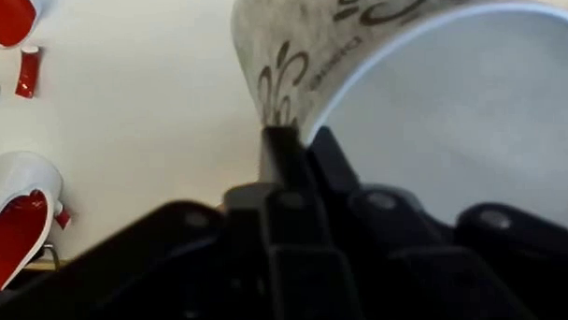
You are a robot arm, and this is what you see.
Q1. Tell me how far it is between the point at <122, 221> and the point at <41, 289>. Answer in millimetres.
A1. Best guess: 636 millimetres.

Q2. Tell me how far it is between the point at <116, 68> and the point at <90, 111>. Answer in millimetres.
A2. Best guess: 57 millimetres.

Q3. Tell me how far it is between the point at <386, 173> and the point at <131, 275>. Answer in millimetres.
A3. Best guess: 141 millimetres.

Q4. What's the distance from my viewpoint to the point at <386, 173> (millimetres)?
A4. The camera is 233 millimetres from the point at <386, 173>.

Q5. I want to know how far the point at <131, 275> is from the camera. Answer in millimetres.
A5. Close to 104 millimetres.

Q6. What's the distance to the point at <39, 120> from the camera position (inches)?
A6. Depth: 25 inches.

